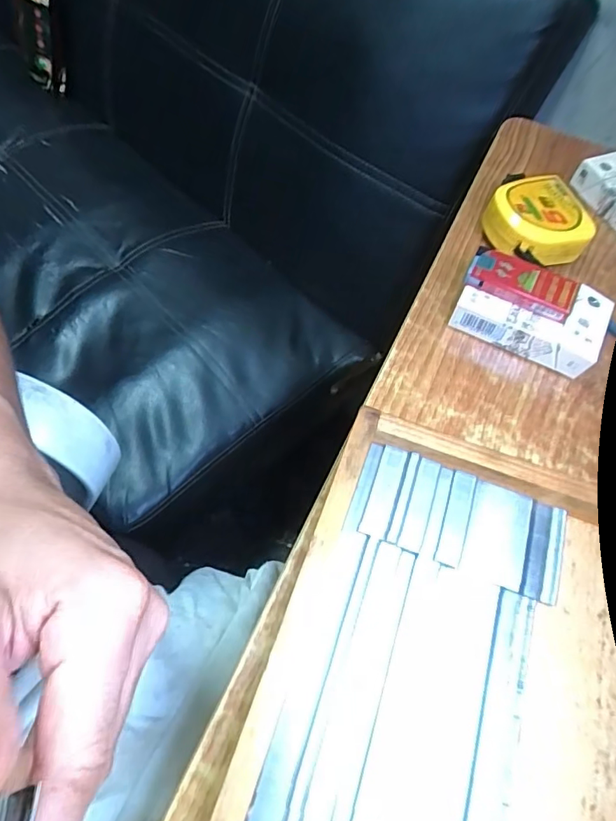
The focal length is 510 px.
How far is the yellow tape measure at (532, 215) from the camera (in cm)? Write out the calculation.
Endpoints: (481, 226), (596, 226)
Physical size ~ 8.4 cm
Size in pixels = 596 - 481 = 115 px
Distance = focal length * physical size / size in pixels = 510 * 8.4 / 115 = 37.3 cm
